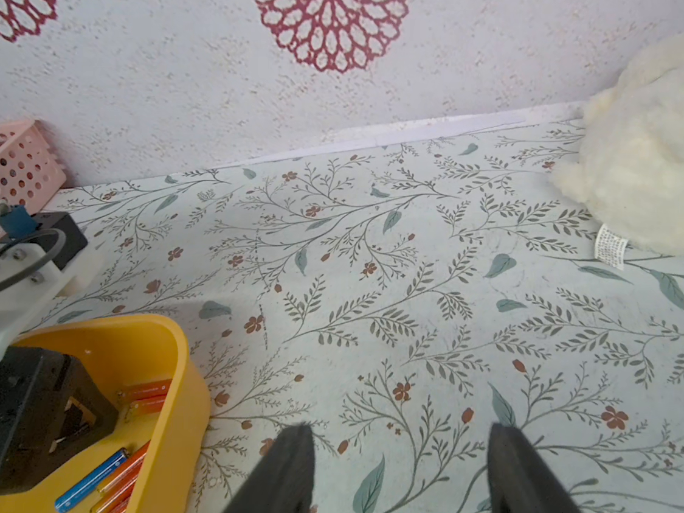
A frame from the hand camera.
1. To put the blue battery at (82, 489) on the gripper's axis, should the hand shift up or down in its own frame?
down
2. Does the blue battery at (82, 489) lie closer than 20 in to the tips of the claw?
yes
